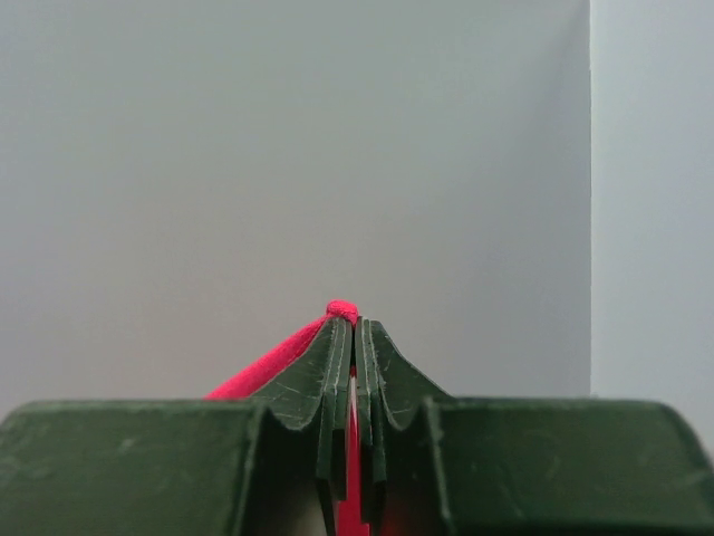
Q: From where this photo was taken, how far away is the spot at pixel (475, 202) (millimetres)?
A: I'd say 642 millimetres.
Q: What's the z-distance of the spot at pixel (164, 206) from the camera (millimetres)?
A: Close to 648 millimetres.
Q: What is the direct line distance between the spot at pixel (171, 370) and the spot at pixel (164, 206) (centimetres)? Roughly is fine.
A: Somewhere around 27 centimetres.
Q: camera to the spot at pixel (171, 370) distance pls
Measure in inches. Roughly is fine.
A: 28 inches, roughly.
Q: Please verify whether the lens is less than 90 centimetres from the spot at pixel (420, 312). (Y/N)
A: Y
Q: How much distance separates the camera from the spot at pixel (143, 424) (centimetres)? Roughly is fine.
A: Around 3 centimetres.
